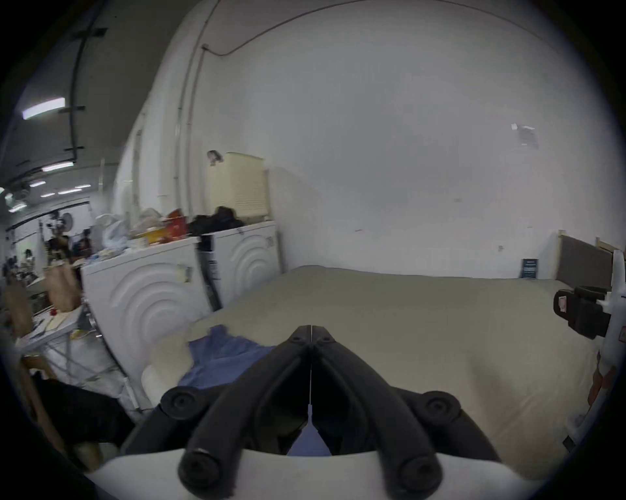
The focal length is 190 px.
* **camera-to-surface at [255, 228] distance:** 44 in
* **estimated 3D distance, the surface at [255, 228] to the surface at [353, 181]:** 27 in
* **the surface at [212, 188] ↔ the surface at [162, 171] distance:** 27 in
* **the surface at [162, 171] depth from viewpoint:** 46 in
